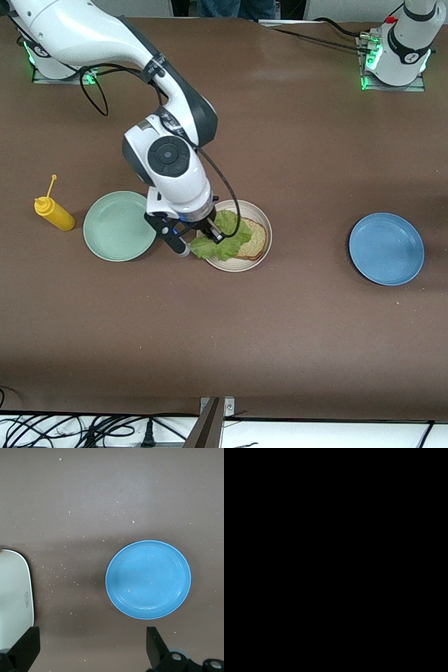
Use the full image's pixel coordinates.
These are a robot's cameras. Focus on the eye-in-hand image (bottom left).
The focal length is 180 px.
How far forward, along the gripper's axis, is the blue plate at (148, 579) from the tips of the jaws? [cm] 27.8 cm
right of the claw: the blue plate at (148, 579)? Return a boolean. true
